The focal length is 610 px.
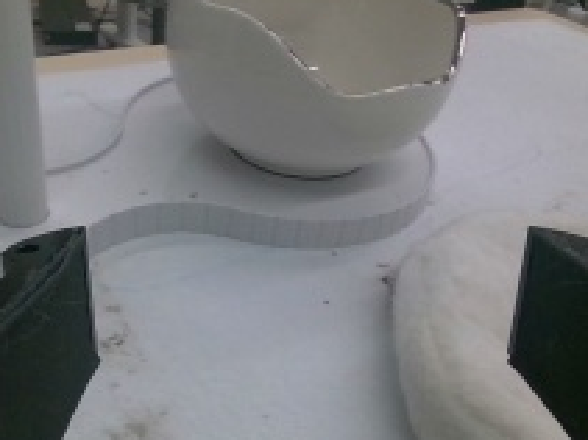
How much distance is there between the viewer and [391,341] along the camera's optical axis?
0.23 meters

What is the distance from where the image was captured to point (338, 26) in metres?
0.32

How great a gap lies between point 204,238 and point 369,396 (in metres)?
0.10

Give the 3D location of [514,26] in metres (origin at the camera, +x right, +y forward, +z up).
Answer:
(0.221, 0.641, 0.195)

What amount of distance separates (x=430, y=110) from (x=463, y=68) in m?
0.26

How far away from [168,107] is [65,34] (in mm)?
1922

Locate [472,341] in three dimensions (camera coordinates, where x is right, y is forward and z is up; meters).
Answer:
(0.062, 0.215, -0.043)

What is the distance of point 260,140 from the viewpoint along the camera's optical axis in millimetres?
263

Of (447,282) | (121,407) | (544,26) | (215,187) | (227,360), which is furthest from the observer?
(544,26)

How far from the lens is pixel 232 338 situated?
0.718ft

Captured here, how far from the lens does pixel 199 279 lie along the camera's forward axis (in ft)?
0.79

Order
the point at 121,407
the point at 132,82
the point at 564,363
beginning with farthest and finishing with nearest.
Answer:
the point at 132,82
the point at 121,407
the point at 564,363

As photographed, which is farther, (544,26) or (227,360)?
(544,26)

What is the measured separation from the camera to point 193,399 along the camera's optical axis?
0.633 feet

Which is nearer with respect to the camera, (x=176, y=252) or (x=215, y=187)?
(x=176, y=252)

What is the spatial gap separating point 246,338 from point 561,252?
14.2 cm

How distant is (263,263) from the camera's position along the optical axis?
0.26 m

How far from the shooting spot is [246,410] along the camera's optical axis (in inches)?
7.62

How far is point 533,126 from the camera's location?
43.1 centimetres

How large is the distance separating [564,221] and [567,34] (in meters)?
0.40

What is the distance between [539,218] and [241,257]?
164 millimetres

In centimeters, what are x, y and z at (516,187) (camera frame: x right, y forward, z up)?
(12.5, 35.4, 1.8)

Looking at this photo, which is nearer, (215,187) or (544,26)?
(215,187)
